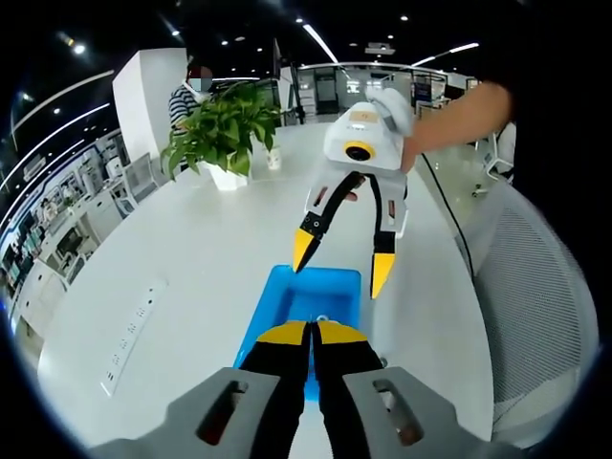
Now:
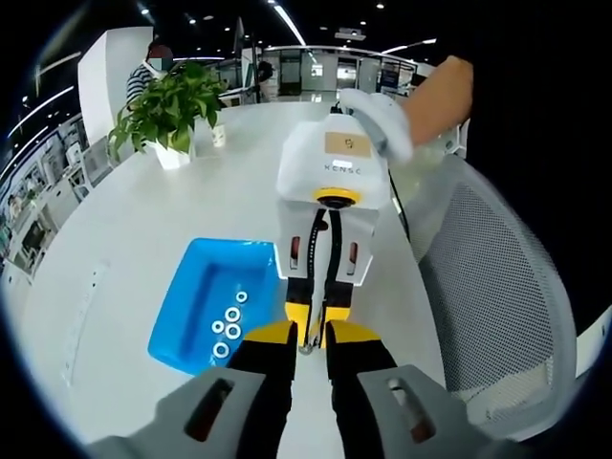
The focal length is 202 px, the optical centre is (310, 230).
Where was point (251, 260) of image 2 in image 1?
[334, 287]
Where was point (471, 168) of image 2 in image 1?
[515, 191]
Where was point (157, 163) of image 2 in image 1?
[212, 184]
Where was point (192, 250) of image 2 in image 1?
[274, 276]
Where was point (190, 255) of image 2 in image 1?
[272, 282]
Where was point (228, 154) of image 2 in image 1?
[285, 177]
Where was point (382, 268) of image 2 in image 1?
[446, 288]
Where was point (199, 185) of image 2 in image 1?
[262, 209]
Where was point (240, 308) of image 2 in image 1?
hidden
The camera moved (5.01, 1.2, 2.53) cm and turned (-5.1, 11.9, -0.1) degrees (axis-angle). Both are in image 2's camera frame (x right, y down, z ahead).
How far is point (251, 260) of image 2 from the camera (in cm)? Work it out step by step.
In image 1: (334, 287)
Lens distortion: small
Without the rotation = (334, 287) rotated by (5.1, -11.9, 0.1) degrees = (292, 268)
Shift in x = 292 - 251 = 41 px
Pixels from centre = 292 - 310 = -18 px
Depth = (focal length * move right - pixels from centre * move ahead) / shift = (202 * 5.01 - (-18) * 2.53) / 41 = (1012.02 - (-45.54)) / 41 = 1057.56 / 41 = 25.8 cm
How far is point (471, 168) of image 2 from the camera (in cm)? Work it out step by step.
In image 1: (515, 191)
Lens distortion: too large to triangulate
Depth ~ 23.3 cm
